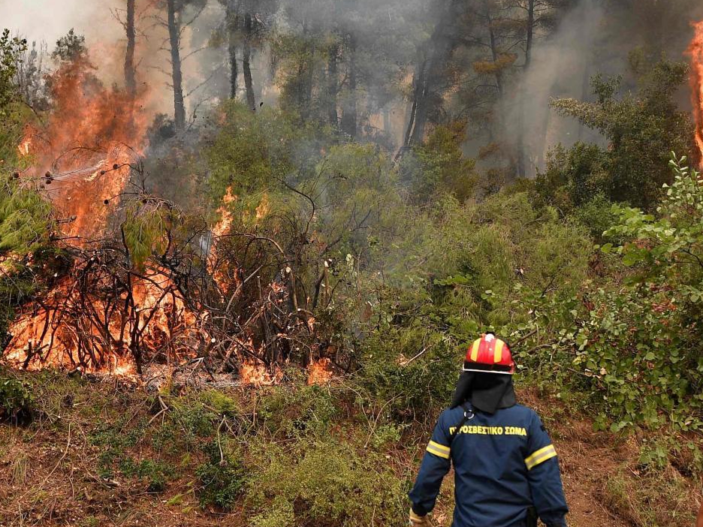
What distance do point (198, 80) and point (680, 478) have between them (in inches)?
943

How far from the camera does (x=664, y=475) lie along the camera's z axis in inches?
335

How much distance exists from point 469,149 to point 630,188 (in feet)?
38.1

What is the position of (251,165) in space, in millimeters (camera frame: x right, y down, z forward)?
(-2220, -2154, 20042)

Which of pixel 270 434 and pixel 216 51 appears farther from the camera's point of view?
pixel 216 51

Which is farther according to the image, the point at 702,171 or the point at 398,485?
the point at 702,171

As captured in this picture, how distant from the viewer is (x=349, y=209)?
14259mm

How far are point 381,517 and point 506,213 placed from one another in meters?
9.98

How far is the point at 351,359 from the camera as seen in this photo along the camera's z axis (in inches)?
392

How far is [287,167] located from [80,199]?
739 centimetres

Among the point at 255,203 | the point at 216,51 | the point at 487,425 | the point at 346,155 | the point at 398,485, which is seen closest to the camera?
the point at 487,425

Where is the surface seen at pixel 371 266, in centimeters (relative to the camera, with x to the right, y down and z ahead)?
(24, 4, 1196)

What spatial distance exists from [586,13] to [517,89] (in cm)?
335

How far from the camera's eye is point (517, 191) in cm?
2356

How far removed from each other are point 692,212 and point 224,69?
71.4 ft

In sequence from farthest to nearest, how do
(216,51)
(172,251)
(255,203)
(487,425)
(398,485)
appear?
(216,51), (255,203), (172,251), (398,485), (487,425)

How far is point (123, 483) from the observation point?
818 cm

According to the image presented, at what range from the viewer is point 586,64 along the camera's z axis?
32.1 meters

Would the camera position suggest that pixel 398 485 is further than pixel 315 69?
No

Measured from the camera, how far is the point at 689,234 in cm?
857

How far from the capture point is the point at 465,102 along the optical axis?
108ft

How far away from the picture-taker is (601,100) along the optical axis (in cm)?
2559

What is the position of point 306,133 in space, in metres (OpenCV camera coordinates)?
(-1.12, -3.13, 22.03)
